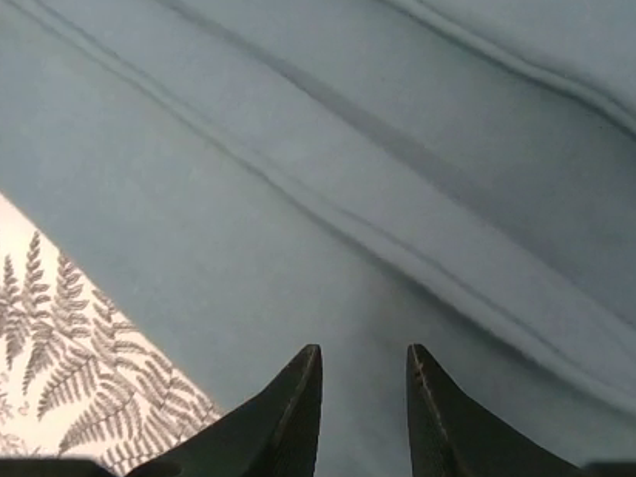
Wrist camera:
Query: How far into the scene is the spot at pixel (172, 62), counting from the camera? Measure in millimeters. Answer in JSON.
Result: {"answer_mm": 208}
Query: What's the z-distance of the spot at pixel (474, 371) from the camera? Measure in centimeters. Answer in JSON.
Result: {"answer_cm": 15.7}
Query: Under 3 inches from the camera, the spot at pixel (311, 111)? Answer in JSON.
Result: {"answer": false}
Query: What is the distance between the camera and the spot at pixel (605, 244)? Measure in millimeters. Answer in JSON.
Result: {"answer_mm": 141}
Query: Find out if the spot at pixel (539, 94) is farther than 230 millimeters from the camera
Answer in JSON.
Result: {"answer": false}
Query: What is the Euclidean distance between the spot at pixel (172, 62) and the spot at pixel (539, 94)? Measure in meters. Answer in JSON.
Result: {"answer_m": 0.120}
